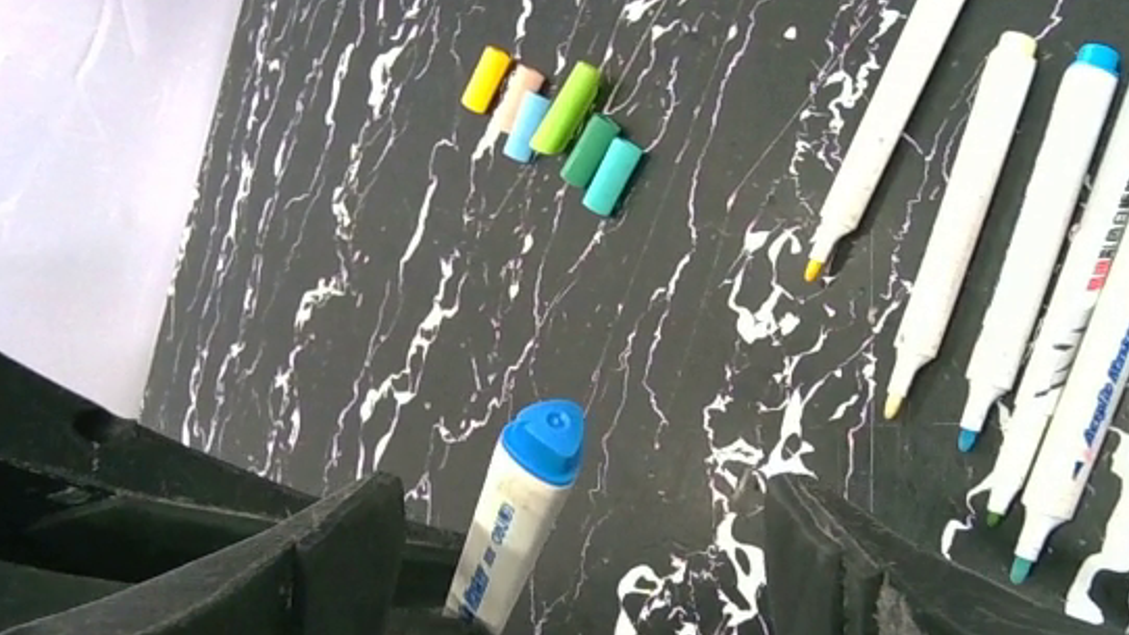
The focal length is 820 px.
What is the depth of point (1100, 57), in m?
0.210
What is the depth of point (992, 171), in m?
0.228
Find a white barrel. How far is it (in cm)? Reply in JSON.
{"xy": [538, 452], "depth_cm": 11.7}
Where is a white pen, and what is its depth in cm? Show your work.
Location: (1011, 63)
Endpoints: (897, 412), (1020, 34)
Span in pixels = sqrt((1020 - 897)^2 + (412 - 34)^2) = 398 px
Physical span ≈ 11.0 cm
Distance from the camera = focal length * physical span / span in pixels = 820 * 11.0 / 398 = 22.7 cm
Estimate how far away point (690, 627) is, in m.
0.291
